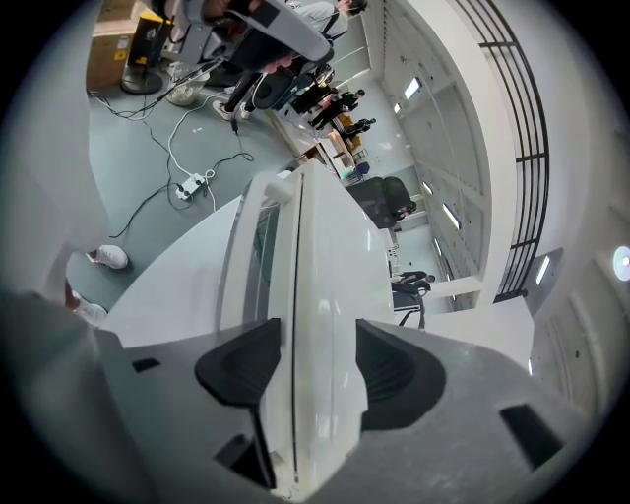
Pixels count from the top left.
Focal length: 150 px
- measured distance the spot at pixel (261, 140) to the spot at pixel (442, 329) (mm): 4699
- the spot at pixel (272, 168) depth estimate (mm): 1561
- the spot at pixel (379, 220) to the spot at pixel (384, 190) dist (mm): 268
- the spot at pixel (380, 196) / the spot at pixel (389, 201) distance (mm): 87
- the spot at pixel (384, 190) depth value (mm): 1077
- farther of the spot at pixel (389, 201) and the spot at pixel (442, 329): spot at pixel (442, 329)
